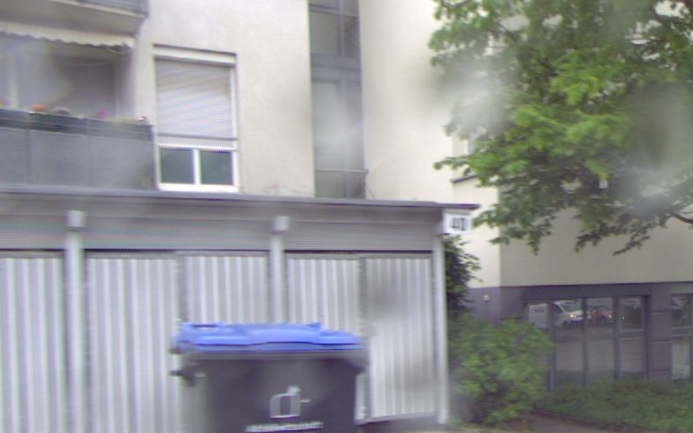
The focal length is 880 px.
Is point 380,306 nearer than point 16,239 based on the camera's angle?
No

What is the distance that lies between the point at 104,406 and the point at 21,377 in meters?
0.67

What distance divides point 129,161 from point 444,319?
599 centimetres

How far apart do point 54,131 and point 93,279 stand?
6.67 metres

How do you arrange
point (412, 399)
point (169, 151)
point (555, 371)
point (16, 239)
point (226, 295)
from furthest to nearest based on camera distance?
1. point (169, 151)
2. point (555, 371)
3. point (412, 399)
4. point (226, 295)
5. point (16, 239)

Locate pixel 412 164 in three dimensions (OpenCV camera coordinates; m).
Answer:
(1.23, -0.91, 16.18)

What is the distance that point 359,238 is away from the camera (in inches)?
355

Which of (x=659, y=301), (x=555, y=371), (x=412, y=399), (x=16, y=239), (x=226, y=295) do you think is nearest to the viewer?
(x=16, y=239)

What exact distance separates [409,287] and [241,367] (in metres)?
3.30

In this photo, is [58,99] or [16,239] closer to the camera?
[16,239]

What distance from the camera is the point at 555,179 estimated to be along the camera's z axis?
12.1 metres

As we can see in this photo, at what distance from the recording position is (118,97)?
16378mm

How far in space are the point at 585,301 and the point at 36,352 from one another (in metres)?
9.45

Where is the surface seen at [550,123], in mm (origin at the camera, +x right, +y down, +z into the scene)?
(1935, -857, 8295)

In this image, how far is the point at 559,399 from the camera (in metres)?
12.0

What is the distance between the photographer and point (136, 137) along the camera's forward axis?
14.8 m

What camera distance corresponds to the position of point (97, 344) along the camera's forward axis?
9.68 meters

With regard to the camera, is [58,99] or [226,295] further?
[58,99]

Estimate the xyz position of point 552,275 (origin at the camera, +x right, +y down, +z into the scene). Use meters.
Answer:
(3.32, 0.90, 13.93)

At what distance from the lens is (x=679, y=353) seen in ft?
49.3

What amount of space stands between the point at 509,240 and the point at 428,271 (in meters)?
4.75

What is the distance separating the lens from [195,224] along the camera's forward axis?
8.47 m

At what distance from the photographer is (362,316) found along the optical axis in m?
8.86
